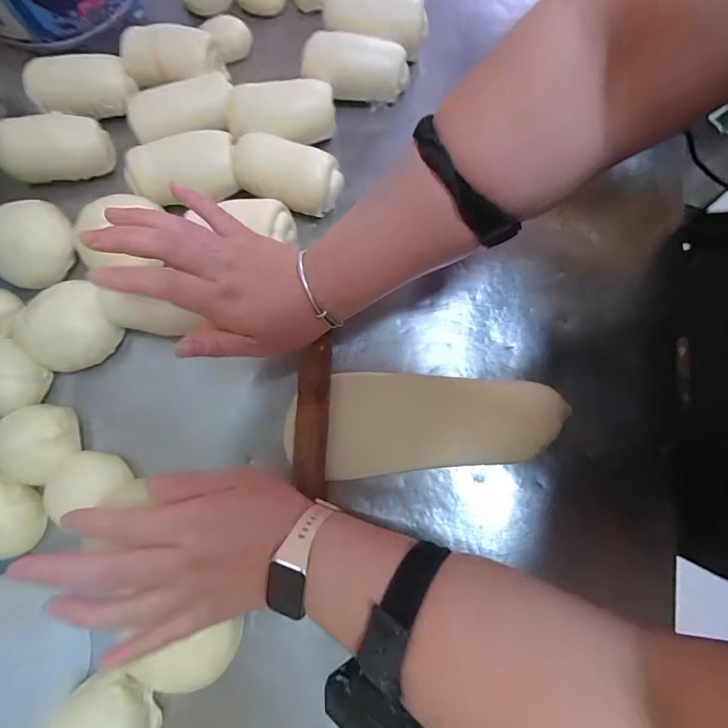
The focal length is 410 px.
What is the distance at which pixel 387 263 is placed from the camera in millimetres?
272

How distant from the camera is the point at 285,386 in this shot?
35.6 cm

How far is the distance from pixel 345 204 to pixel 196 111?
166 millimetres

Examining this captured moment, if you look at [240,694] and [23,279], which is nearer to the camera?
[240,694]

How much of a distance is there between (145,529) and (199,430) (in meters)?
0.139

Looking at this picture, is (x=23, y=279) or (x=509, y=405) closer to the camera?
(x=509, y=405)

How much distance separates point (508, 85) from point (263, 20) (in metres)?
0.371

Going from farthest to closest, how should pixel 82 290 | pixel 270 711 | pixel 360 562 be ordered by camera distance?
1. pixel 82 290
2. pixel 270 711
3. pixel 360 562

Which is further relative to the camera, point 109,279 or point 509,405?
point 509,405

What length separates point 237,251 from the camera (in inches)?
11.00

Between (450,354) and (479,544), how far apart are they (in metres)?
0.158

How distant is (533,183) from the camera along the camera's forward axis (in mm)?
233

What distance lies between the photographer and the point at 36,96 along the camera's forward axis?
1.273 feet

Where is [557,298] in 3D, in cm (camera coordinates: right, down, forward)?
(17.4, -5.9, 37.1)

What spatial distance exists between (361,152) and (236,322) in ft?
0.782

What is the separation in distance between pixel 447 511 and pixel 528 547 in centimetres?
6.7

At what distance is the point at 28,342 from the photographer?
0.329 meters

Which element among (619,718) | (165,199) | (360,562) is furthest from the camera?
(165,199)

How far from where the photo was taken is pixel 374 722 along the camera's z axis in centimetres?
22.7

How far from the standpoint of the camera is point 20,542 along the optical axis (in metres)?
0.314

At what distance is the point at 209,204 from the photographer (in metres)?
0.289

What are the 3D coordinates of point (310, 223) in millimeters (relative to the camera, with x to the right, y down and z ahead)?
(-50, -131, 384)

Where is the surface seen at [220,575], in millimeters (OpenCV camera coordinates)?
(-85, 125, 243)
